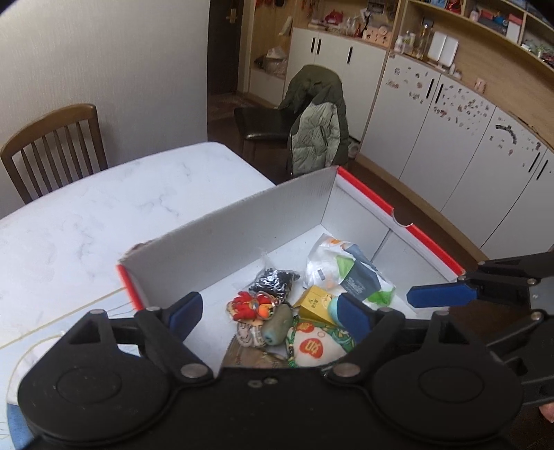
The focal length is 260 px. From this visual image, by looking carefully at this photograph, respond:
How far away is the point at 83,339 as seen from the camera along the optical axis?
0.218 feet

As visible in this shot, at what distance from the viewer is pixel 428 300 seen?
0.158 metres

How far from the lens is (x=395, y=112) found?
1.523 meters

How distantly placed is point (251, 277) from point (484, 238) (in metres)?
1.767

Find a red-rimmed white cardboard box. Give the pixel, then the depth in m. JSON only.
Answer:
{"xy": [242, 225], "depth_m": 0.277}

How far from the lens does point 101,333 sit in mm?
67

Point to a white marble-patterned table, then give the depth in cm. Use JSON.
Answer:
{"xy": [104, 221], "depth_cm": 35.6}

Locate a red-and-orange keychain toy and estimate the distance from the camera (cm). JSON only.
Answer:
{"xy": [250, 307], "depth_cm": 24.4}

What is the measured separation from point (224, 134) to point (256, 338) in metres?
2.150

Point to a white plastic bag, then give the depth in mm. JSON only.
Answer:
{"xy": [346, 270], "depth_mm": 286}

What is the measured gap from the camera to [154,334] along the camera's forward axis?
7.4 cm

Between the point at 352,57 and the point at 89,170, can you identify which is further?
the point at 352,57

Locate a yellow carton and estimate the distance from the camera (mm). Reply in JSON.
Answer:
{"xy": [316, 299], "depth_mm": 274}

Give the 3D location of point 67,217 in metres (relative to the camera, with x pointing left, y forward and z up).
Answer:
(0.360, 0.349, 0.033)

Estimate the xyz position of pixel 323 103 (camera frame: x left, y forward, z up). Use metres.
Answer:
(-0.247, 1.108, 0.638)

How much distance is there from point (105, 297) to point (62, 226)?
0.606ft

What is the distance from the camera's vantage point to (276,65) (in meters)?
2.236

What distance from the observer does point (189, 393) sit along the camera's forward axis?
0.050 m

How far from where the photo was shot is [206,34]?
88.1 centimetres

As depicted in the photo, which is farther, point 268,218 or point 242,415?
point 268,218

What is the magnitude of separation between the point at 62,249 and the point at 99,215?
8.8 centimetres

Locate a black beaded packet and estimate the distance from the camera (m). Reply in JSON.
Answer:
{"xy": [275, 278], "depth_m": 0.286}

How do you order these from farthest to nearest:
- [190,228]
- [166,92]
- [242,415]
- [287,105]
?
[287,105]
[166,92]
[190,228]
[242,415]
